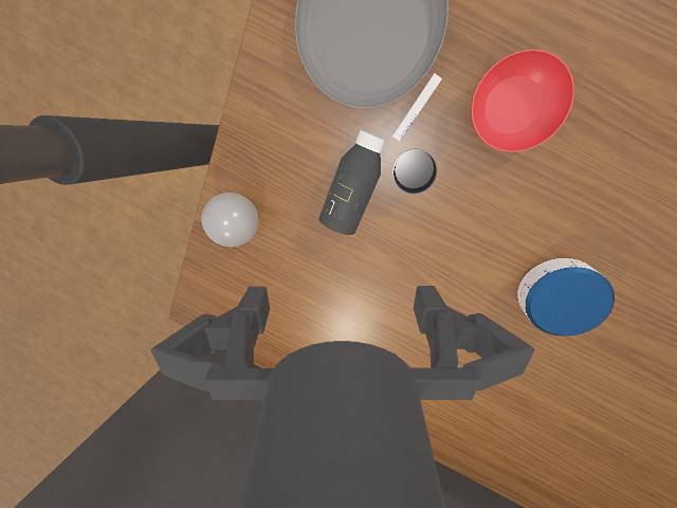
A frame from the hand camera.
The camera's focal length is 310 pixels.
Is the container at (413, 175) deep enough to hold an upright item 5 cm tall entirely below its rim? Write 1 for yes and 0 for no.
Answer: 0
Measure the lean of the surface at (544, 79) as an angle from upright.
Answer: 51°.
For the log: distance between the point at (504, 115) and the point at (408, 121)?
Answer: 10 cm.
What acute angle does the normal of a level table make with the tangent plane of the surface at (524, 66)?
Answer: 47°.
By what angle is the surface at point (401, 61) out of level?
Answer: 0°.
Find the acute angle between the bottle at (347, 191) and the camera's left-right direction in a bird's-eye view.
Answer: 68°.
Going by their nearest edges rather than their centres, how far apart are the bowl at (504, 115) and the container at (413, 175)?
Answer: 5 cm.
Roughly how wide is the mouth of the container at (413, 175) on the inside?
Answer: 4 cm.
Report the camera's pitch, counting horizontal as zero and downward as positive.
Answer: 66°.
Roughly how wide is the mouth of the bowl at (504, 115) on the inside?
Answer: 8 cm.
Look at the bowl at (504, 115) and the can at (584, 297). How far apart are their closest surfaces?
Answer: 13 cm.
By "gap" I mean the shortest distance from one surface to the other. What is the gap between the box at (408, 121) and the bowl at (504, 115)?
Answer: 3 cm.
